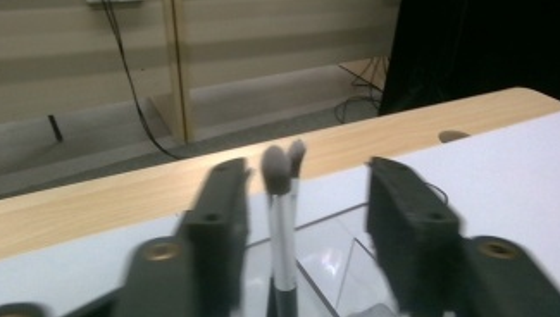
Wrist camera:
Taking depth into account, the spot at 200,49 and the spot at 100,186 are 1.12 m apart.
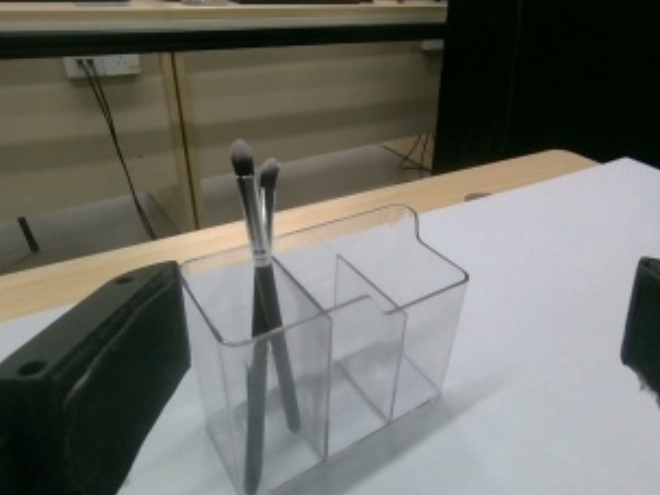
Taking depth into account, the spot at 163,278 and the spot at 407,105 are 1.87 m apart.
